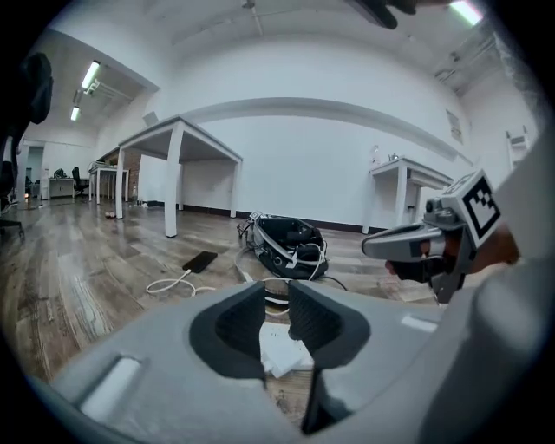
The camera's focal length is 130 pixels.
Checking: how far is the point at [284, 269] from my camera right now?
Answer:
Roughly 0.468 m from the viewpoint.
Checking: how far is the dark phone located at [200, 260] from my camera right now?
Answer:
Roughly 0.507 m from the viewpoint.
Checking: how far is the point at [257, 254] from my camera right now?
Answer:
Roughly 0.618 m from the viewpoint.
Checking: how far is the point at [289, 336] from my camera right now?
Answer:
Roughly 0.213 m from the viewpoint.
Checking: how far is the point at [358, 290] from my camera right now?
Answer:
Roughly 0.413 m from the viewpoint.
Checking: how far is the point at [281, 155] from my camera right now?
Answer:
Roughly 1.470 m from the viewpoint.
